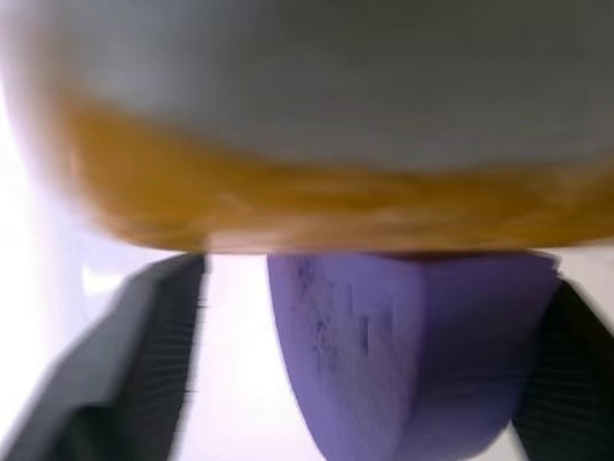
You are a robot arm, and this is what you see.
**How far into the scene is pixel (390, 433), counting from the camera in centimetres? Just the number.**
7.6

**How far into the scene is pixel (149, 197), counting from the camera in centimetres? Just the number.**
6.6

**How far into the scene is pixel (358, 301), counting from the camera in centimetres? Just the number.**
8.1

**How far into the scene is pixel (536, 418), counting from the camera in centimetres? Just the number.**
7.4

